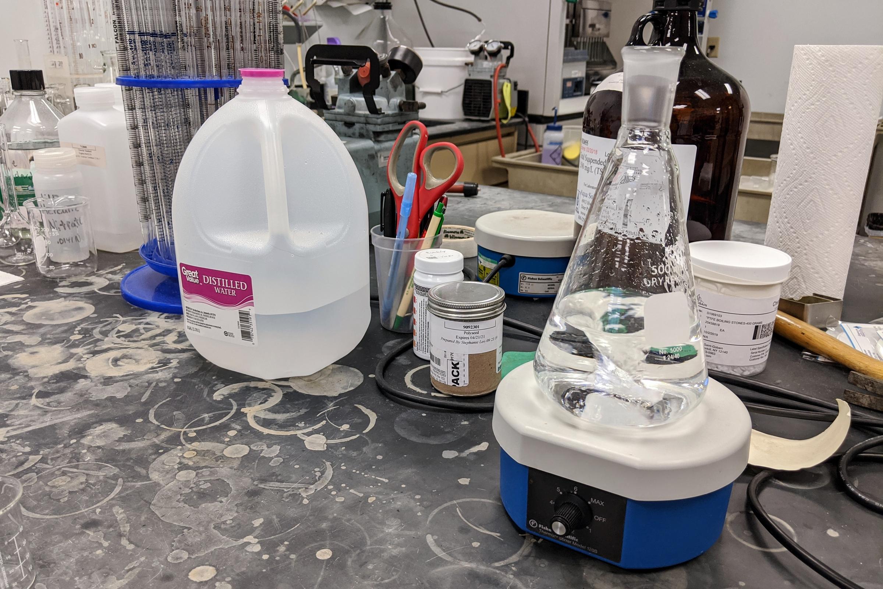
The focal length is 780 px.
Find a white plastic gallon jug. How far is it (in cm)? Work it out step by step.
Location: (270, 237)
Opposite edges: (257, 70), (281, 377)
Span in pixels = √((281 − 257)² + (377 − 70)²) = 308 px
Actual span ≈ 24.6 cm
Depth = focal length × actual span ÷ span in pixels = 780 × 24.6 ÷ 308 = 62.3 cm
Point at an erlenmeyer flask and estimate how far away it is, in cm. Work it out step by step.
Location: (631, 275)
Opposite edges: (616, 423), (652, 47)
Span in pixels = √((652 − 616)² + (423 − 47)²) = 378 px
Actual span ≈ 23.8 cm
Depth = focal length × actual span ÷ span in pixels = 780 × 23.8 ÷ 378 = 49.1 cm
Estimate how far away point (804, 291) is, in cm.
75.2
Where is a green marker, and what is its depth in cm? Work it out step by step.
Location: (424, 244)
Opposite edges: (394, 328), (443, 198)
Span in pixels = √((443 − 394)² + (328 − 198)²) = 139 px
Actual span ≈ 12.8 cm
Depth = focal length × actual span ÷ span in pixels = 780 × 12.8 ÷ 139 = 71.8 cm
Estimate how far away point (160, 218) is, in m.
0.775
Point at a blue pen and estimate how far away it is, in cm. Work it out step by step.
Location: (398, 243)
Opposite edges: (384, 315), (412, 172)
Span in pixels = √((412 − 384)² + (315 − 172)²) = 146 px
Actual span ≈ 13.2 cm
Depth = focal length × actual span ÷ span in pixels = 780 × 13.2 ÷ 146 = 70.5 cm
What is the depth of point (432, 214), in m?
0.729
